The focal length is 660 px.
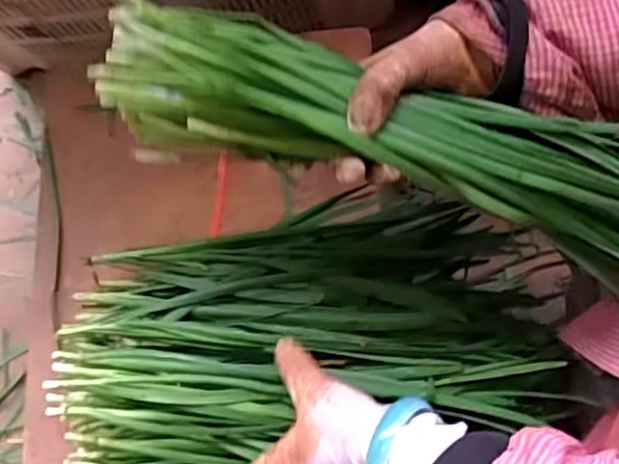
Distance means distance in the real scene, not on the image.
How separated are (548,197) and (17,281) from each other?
72.7 centimetres

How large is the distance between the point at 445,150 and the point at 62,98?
381 millimetres

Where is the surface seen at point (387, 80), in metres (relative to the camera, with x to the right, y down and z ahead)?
(0.042, -0.081, 0.351)

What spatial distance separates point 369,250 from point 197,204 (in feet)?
0.502

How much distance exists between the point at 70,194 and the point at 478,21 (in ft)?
1.216

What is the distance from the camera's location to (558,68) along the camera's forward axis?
14.39 inches

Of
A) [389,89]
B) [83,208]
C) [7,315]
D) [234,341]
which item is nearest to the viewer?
[389,89]

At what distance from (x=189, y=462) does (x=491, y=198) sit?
279 mm

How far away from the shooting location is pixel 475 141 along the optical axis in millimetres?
364

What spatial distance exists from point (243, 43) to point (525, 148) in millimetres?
165

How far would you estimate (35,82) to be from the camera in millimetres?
933

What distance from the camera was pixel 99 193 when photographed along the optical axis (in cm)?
56.9

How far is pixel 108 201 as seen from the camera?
56.9 cm

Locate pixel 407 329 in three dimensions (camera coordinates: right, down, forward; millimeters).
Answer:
(73, 72, 477)

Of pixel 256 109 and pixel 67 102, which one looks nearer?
pixel 256 109

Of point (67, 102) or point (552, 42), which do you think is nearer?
point (552, 42)

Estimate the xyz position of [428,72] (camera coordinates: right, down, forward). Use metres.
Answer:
(0.067, -0.089, 0.368)

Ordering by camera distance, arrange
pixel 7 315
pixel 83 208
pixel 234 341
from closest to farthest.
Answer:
pixel 234 341, pixel 83 208, pixel 7 315

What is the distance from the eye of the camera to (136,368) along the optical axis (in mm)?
458

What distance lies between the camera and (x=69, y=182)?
0.572 metres

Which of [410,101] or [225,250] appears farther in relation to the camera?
[225,250]

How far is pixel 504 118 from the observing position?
1.203 ft

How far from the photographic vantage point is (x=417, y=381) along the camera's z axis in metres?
0.463
